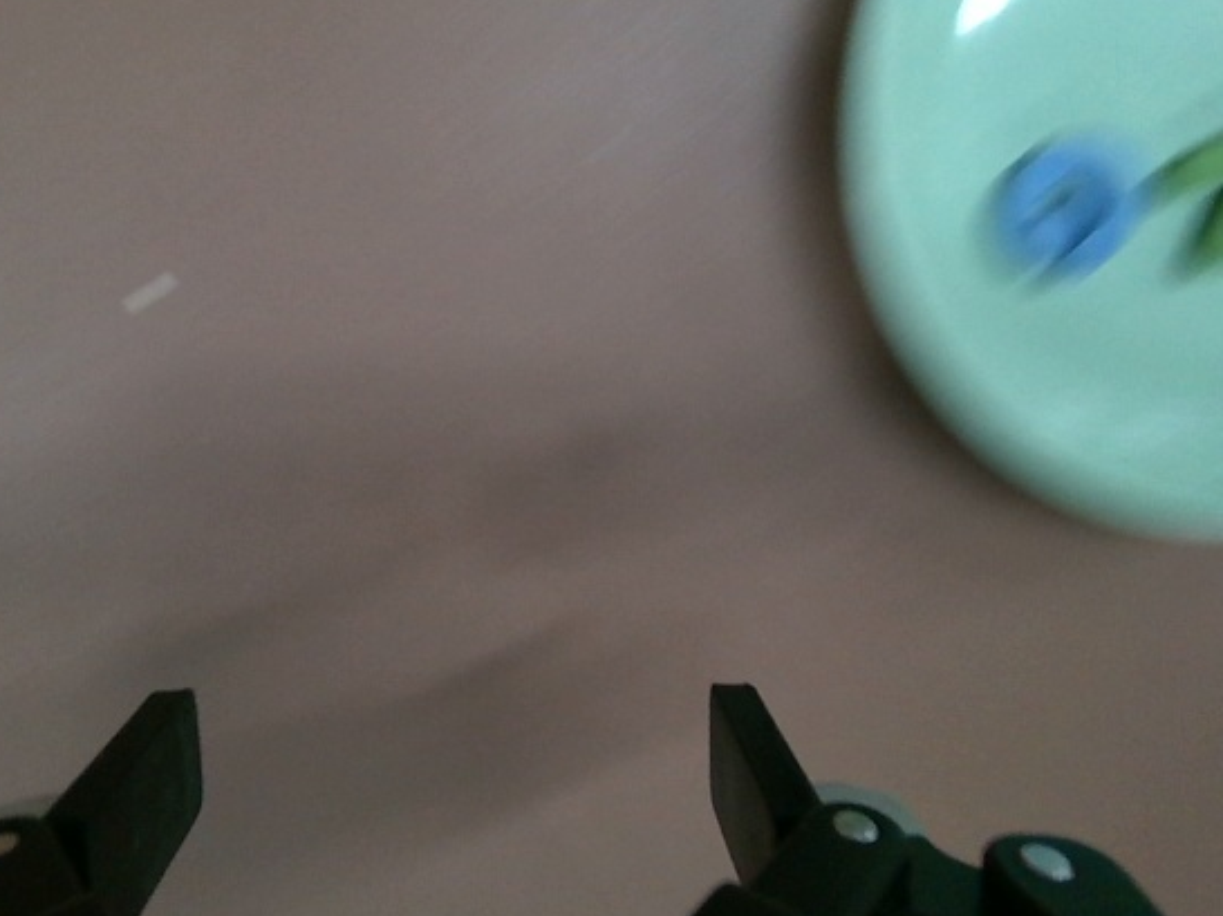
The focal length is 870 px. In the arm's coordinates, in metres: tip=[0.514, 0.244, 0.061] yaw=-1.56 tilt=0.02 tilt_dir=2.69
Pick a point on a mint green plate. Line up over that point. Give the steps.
Mint green plate: at (1040, 3)
Where the gripper would land: (469, 581)
Gap right in the picture ≈ 0.138 m
Gap up in the picture ≈ 0.144 m
Picture right, in the arm's axes = (cos(yaw), sin(yaw)) = (cos(-1.56), sin(-1.56)) = (0.011, -1.000)
Picture up, in the arm's axes = (-sin(yaw), cos(yaw)) = (1.000, 0.011)
Move = gap right × picture right + gap up × picture up = 0.138 × (0.011, -1.000) + 0.144 × (1.000, 0.011) = (0.146, -0.136) m
Target = tip + move = (0.514, 0.244) + (0.146, -0.136) = (0.660, 0.108) m
Distance to move = √(0.146² + (-0.136)²) = 0.200 m
Lined up already (within 0.02 m)? 0.200 ≥ 0.02, so no
